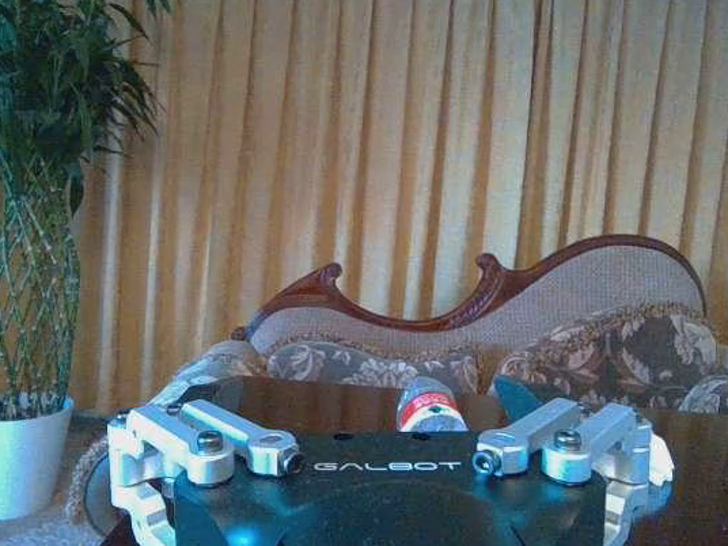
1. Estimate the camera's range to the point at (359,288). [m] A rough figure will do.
Its depth is about 2.51m.
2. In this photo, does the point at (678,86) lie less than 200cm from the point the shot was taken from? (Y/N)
N
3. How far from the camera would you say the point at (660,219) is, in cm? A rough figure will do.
Depth: 254cm.
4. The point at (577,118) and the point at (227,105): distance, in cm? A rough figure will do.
About 161cm, straight-line.
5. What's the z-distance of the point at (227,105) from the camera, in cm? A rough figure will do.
It's about 239cm away.
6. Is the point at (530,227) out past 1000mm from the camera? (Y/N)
Y
